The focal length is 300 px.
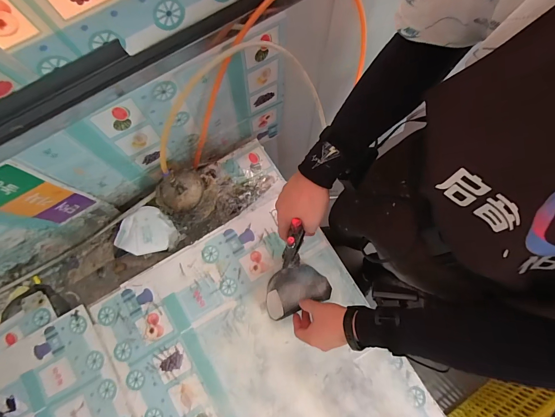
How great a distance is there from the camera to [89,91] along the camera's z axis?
41.0 cm

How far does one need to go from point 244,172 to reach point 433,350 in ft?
1.71

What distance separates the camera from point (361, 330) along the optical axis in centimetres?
48.2

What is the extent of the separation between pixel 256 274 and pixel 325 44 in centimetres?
52.6

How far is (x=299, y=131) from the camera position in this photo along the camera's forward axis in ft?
3.45

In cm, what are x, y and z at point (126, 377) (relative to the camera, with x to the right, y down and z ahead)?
(-32.1, 35.8, 64.5)

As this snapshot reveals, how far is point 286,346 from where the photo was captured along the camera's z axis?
0.65 meters

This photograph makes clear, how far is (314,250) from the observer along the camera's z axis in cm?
68.9

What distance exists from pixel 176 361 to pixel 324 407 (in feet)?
1.06

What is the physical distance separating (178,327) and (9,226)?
1.213 feet

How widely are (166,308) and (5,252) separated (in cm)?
34.1

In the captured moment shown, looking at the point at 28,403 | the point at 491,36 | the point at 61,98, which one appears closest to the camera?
the point at 491,36

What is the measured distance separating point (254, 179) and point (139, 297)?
1.220ft

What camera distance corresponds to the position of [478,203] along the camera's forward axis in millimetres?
294

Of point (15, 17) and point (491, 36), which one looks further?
point (15, 17)

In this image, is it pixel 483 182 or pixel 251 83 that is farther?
pixel 251 83

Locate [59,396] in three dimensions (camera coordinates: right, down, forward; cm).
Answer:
(-46.0, 39.8, 64.3)

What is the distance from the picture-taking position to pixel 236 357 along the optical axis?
651 mm

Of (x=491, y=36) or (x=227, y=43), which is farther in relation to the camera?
(x=227, y=43)

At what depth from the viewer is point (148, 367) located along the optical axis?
2.129 ft

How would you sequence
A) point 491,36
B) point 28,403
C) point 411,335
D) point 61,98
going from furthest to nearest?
point 28,403, point 411,335, point 61,98, point 491,36

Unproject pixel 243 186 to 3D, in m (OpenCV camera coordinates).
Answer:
(-0.083, -0.053, 0.735)

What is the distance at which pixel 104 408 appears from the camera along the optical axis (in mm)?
632
